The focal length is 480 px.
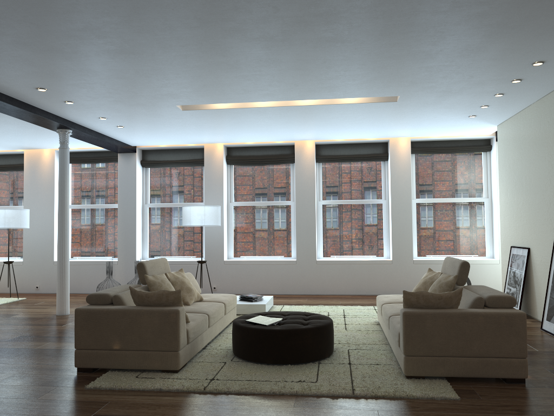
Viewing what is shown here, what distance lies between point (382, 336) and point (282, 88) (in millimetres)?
3191

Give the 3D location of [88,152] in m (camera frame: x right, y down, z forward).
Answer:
(-4.06, -1.19, 10.32)

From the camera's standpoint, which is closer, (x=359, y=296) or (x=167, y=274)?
(x=167, y=274)

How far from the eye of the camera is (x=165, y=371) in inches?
170

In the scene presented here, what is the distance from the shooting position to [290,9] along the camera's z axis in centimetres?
372

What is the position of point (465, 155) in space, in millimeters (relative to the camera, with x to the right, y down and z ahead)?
(3724, -1031, 9476)

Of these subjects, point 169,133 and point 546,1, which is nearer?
point 546,1

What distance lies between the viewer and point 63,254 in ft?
24.5

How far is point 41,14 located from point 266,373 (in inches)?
138

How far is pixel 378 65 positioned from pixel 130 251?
22.0 ft

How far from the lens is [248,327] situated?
464cm

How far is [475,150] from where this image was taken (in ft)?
30.6

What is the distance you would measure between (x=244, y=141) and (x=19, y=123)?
152 inches

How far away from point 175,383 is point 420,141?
718 centimetres

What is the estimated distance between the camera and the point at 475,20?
13.0 ft

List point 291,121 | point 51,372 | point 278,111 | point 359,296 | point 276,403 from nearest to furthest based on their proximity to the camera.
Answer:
point 276,403 → point 51,372 → point 278,111 → point 291,121 → point 359,296

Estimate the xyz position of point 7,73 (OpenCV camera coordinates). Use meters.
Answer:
(-2.89, -1.44, 5.16)

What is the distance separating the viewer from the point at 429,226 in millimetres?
9466

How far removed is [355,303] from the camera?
8246 mm

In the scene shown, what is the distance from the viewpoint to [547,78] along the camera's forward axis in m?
5.53

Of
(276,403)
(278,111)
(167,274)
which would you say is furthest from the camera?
(278,111)

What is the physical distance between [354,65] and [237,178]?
5.29 meters

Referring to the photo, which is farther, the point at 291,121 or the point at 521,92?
the point at 291,121
